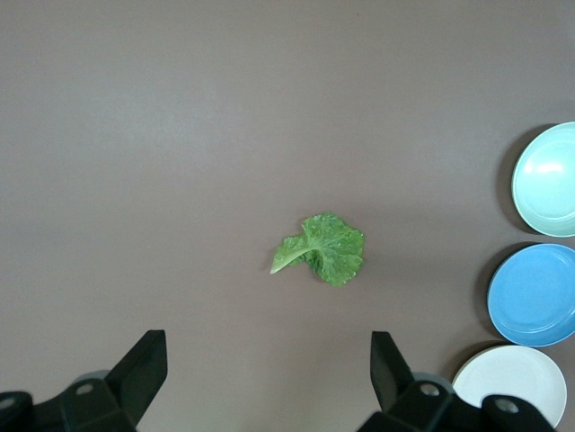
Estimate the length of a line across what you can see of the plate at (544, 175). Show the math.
Actual span ≈ 17.6 cm
Edges: (543, 132), (543, 233)
Span in the image = 233 - 132 = 101 px
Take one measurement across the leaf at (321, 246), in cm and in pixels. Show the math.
Actual span ≈ 13.9 cm
Edges: (284, 239), (362, 255)
Span in the image = sqrt((362 - 284)^2 + (255 - 239)^2) = 80 px
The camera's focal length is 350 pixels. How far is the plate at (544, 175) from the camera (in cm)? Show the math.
Distance from the camera = focal length * actual span / span in the image = 350 * 17.6 / 101 = 61.0 cm
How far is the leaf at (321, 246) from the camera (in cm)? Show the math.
Distance from the camera = focal length * actual span / span in the image = 350 * 13.9 / 80 = 60.8 cm
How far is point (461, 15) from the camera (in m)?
0.57
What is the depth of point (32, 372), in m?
0.65
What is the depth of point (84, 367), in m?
0.65
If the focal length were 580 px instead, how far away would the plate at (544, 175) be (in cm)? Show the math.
Distance from the camera = focal length * actual span / span in the image = 580 * 17.6 / 101 = 101.1 cm
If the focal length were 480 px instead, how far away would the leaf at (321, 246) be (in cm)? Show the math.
Distance from the camera = focal length * actual span / span in the image = 480 * 13.9 / 80 = 83.4 cm
